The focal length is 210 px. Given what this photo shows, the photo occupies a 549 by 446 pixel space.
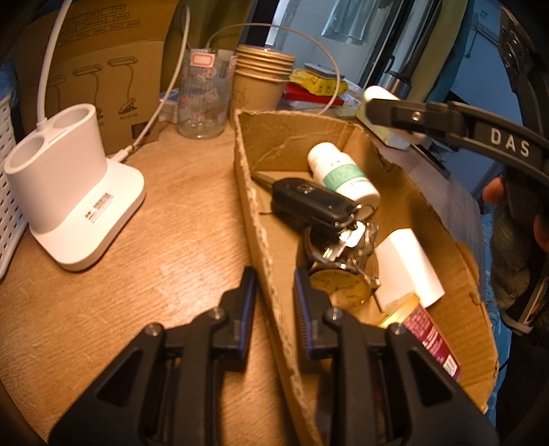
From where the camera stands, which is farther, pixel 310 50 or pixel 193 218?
pixel 310 50

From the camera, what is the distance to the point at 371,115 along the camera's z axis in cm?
11.3

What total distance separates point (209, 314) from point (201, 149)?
189 mm

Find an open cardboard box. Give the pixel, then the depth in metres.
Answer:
(414, 207), 0.137 metres

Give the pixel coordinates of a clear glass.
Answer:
(203,92)

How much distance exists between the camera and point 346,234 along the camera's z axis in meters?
0.13

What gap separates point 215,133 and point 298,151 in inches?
4.13

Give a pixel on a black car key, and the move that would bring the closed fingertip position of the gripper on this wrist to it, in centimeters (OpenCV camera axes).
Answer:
(308, 201), offset (2.4, -4.8, 0.8)

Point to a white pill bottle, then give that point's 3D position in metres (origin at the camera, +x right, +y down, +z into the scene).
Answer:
(343,172), at (0.059, -0.042, 0.166)

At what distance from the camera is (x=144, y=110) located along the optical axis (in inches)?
6.64

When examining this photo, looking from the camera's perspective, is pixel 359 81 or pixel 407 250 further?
pixel 359 81

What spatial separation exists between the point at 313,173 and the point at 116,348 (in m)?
0.21

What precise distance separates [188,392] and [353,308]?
0.12 meters

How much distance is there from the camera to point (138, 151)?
0.615 ft

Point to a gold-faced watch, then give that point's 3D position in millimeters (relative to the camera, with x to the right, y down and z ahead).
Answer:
(340,288), at (41, 39, 117)

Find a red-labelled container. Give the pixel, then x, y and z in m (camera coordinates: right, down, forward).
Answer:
(429, 340), at (0.080, 0.060, 0.072)

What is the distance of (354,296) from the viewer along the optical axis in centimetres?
11.6

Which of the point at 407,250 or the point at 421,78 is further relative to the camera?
the point at 421,78

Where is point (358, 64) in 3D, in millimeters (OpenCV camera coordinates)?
(824, -1505, 1465)

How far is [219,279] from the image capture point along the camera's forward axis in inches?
5.08

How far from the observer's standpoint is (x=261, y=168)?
0.20 meters

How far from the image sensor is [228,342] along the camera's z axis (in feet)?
0.21

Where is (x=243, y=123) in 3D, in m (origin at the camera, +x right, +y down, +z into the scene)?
(-0.024, -0.080, 0.158)
